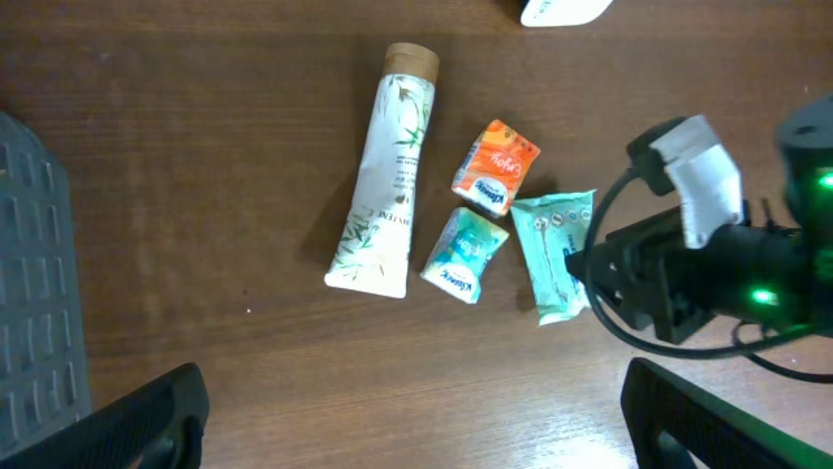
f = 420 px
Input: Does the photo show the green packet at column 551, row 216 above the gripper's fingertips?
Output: yes
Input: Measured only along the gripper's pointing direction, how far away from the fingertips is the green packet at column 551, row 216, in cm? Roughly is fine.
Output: 28 cm
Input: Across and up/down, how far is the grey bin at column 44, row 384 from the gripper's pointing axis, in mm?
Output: 234 mm to the left; 128 mm down
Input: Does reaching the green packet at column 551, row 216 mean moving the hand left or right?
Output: right
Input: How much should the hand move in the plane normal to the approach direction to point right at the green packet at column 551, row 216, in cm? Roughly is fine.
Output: 12 cm to the right; 8 cm down
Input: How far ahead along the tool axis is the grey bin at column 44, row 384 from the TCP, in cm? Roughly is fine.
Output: 12 cm
